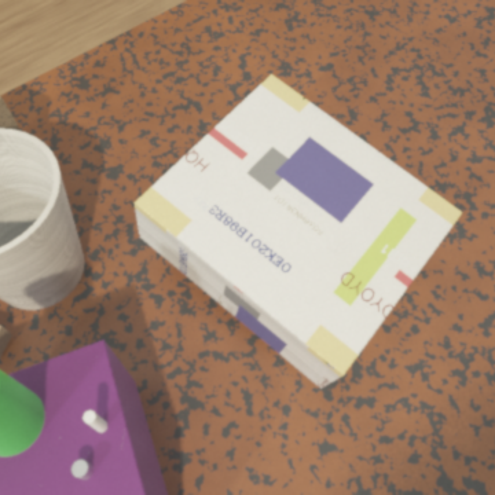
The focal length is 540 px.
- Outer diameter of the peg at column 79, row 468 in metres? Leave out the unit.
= 0.006
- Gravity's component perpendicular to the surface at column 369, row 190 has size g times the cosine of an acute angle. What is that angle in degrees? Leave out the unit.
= 11
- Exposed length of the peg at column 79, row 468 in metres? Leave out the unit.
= 0.008
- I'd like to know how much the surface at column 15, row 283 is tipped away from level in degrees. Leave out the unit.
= 82
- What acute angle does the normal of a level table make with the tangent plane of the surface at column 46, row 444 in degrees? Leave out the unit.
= 90
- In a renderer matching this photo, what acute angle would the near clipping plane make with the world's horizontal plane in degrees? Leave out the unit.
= 29
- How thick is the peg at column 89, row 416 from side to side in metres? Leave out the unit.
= 0.005
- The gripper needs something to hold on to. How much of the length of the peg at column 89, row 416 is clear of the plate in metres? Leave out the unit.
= 0.019
